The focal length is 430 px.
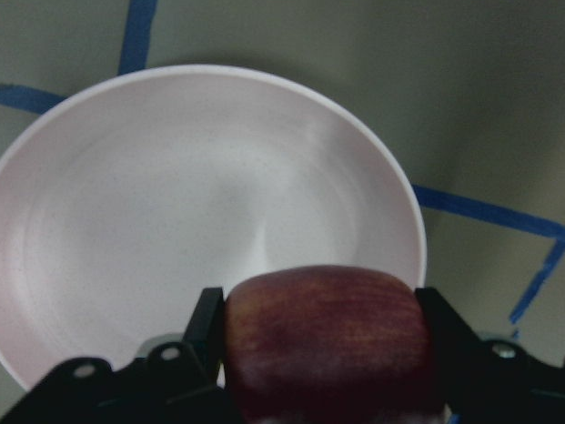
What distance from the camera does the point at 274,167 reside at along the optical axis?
194mm

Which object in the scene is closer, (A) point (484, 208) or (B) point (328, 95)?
(B) point (328, 95)

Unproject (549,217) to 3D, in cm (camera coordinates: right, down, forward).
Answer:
(14.6, 0.3, 23.1)

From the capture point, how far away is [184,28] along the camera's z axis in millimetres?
171

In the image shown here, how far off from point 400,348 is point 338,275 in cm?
2.9

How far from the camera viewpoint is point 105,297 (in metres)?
0.21

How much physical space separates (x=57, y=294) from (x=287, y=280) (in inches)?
4.95

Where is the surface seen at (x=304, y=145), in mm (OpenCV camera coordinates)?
(10, -29, 187)

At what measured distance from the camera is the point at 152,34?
6.71 inches

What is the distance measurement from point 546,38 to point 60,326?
0.26m

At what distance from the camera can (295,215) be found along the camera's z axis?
20.6 centimetres

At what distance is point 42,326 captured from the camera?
201 millimetres

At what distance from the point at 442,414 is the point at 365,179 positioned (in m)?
0.10

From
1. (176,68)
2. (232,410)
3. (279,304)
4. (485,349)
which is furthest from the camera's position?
(176,68)

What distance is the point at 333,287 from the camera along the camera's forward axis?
130mm

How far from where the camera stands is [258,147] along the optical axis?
189 mm

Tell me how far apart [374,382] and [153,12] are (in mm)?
155

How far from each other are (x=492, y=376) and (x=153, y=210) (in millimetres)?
150

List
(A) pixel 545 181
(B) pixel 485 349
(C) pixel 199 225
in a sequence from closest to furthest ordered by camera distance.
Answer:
1. (B) pixel 485 349
2. (C) pixel 199 225
3. (A) pixel 545 181

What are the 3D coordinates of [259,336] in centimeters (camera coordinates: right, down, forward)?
(-0.6, 3.5, 12.2)

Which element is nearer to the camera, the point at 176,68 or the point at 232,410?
the point at 232,410

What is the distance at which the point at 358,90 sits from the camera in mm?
190

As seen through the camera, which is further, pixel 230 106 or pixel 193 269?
pixel 193 269
